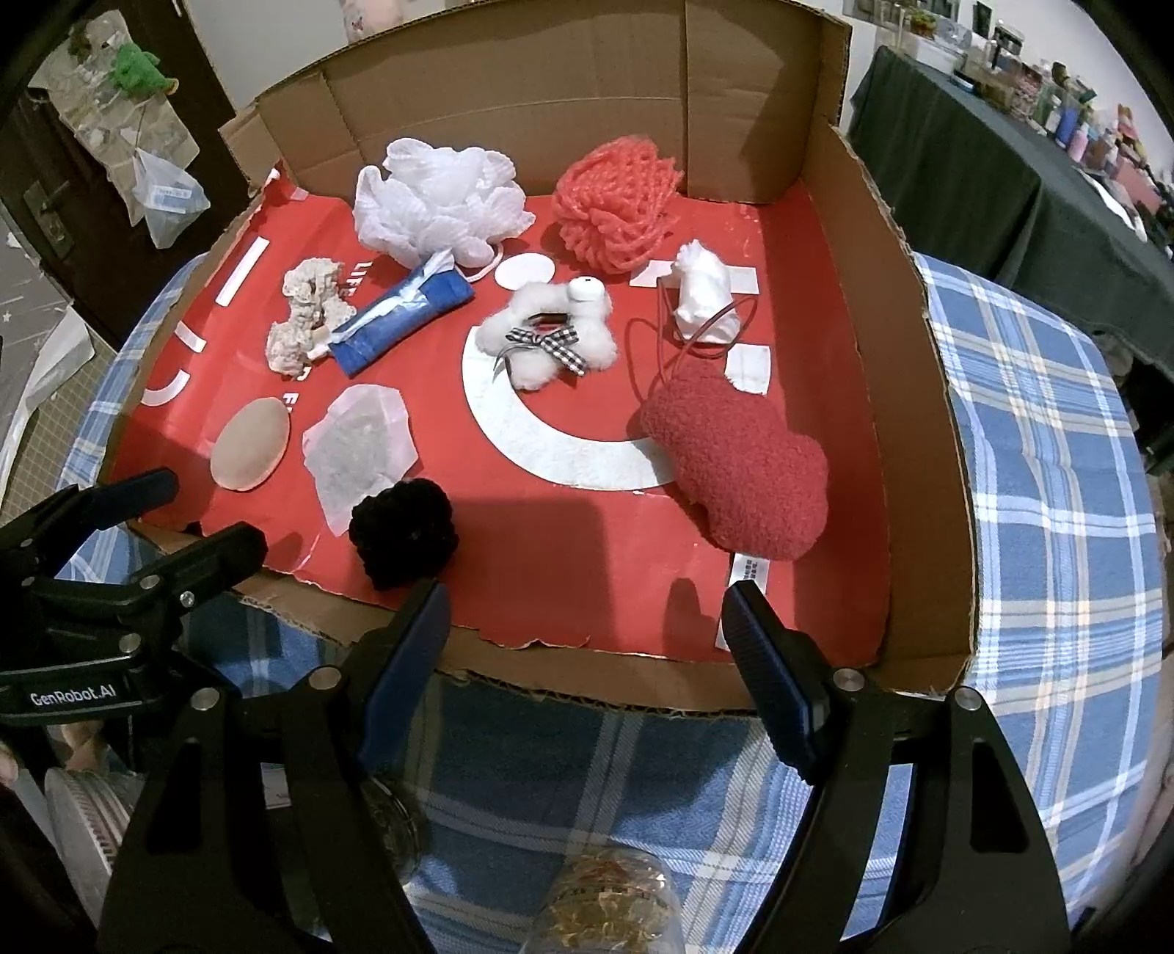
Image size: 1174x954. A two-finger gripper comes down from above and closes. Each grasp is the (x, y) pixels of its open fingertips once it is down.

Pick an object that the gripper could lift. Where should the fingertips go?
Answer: [[649, 307], [754, 307]]

